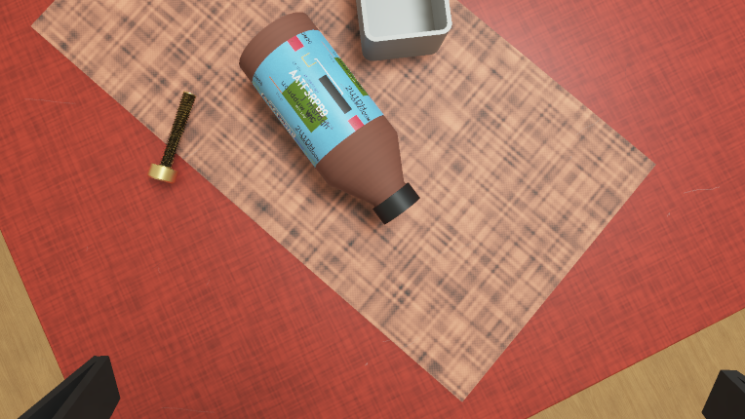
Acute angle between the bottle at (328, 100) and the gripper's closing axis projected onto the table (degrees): 52 deg
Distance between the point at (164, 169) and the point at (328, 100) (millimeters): 127 millimetres
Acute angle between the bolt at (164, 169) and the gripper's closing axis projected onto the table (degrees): 74 deg
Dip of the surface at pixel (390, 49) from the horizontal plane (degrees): 90 deg
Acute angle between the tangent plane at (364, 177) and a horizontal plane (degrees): 37 deg
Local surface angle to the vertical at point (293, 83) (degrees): 72 deg
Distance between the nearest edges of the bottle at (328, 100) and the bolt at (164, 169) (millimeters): 41 millimetres
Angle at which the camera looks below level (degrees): 86 deg
